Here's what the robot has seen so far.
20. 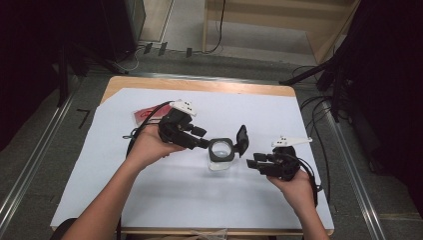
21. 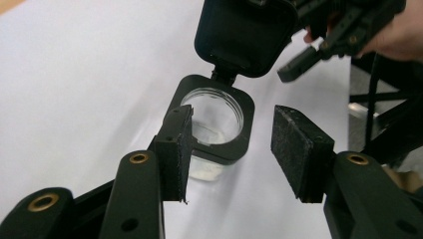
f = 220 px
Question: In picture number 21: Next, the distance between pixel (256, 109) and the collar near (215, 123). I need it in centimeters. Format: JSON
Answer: {"estimate_cm": 6.8}

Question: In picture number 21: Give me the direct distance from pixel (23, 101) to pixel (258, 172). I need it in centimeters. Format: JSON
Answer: {"estimate_cm": 27.7}

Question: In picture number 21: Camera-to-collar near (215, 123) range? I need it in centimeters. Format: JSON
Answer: {"estimate_cm": 28.0}

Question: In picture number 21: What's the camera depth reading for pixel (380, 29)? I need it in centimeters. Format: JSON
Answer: {"estimate_cm": 19.5}

